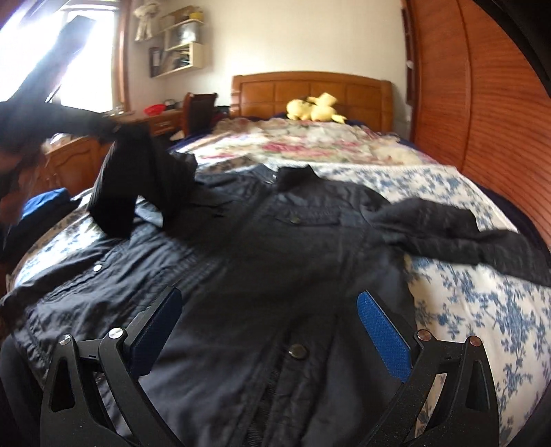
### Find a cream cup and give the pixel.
Not in the image.

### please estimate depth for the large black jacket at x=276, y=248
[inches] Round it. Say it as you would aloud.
Twelve inches.

